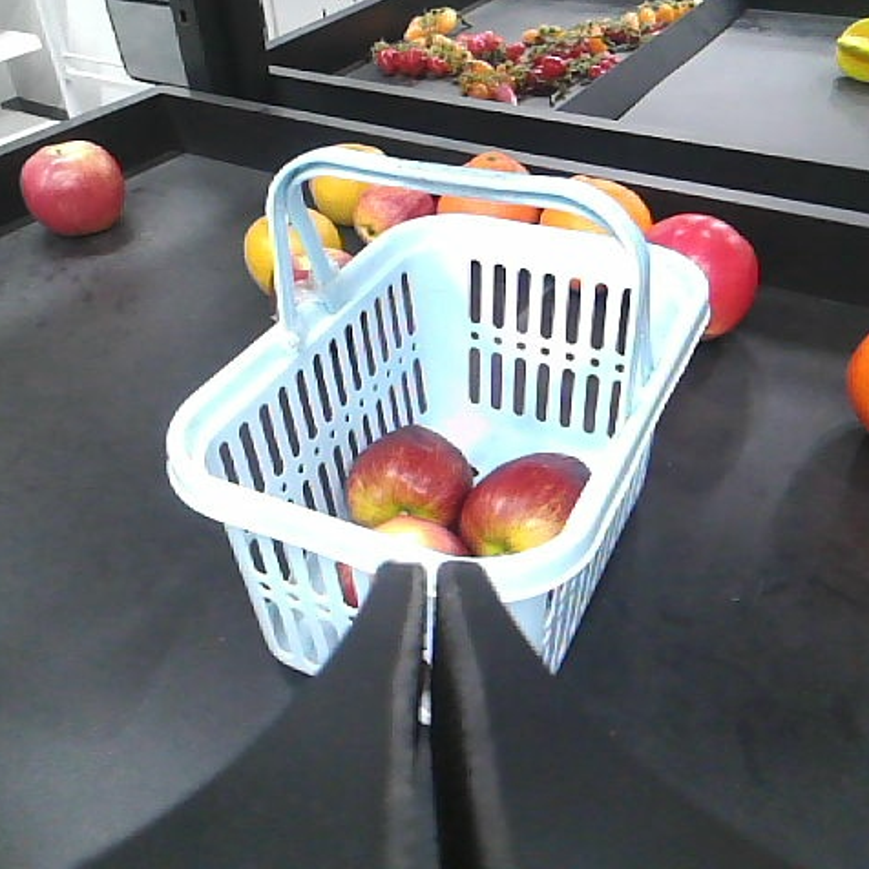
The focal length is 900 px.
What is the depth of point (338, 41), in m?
1.302
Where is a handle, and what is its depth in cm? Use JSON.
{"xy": [544, 192], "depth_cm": 35.7}
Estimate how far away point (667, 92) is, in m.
1.170
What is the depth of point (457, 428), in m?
0.626
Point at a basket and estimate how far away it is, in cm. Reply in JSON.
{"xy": [455, 329], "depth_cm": 59.4}
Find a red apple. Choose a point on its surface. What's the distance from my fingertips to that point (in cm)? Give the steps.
Where the fingertips would meet: pixel (431, 627), depth ≈ 12.0 cm
Red apple: pixel (524, 502), depth ≈ 46.8 cm
Forward = object depth - fingertip depth = 46.8 - 12.0 = 34.8 cm
Right of the fingertips ≈ 4.9 cm
Down from the fingertips ≈ 2.2 cm
Straight-line distance = sqrt(forward^2 + right^2 + down^2) = sqrt(34.8^2 + 4.9^2 + 2.2^2) = 35.2 cm
